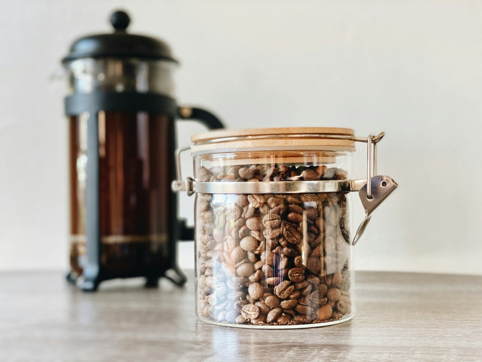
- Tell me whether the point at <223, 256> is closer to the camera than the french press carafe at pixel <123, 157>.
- yes
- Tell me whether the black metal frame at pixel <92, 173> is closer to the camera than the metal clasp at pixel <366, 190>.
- no
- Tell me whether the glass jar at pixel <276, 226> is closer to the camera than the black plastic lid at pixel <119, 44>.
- yes
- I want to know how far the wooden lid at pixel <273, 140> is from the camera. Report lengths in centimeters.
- about 56.2 cm
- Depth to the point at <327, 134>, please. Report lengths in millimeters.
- about 568 mm
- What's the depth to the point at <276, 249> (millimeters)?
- about 557 mm
